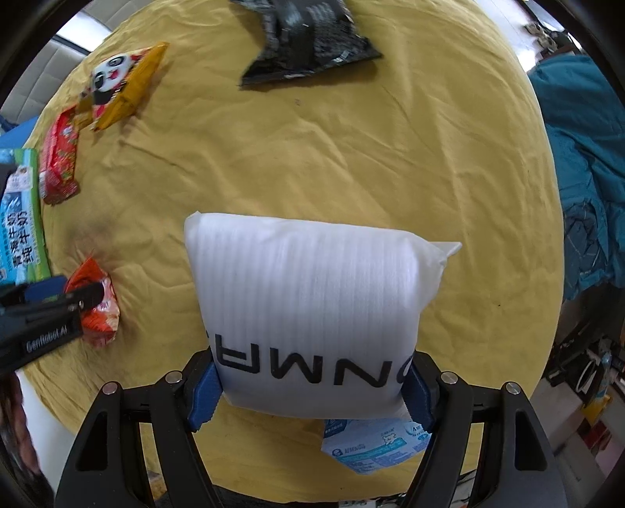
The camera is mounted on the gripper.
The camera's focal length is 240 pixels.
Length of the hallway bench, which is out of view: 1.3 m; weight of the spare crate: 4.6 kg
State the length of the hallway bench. 1.3 m
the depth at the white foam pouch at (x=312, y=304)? About 3 inches.
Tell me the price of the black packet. I can't tell the price of the black packet from a photo.
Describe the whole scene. A black gripper with blue pads is at a white foam pouch with dark lettering, over a surface covered in wrinkled yellow cloth. Several small, colourful packets lie along the left side, with a black packet near the top and a blue-and-white one near the bottom. Teal fabric and some clutter can be seen off to the right.
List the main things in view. White foam pouch, colourful snack packets, black packet, blue-and-white packet, yellow cloth, teal fabric, black gripper
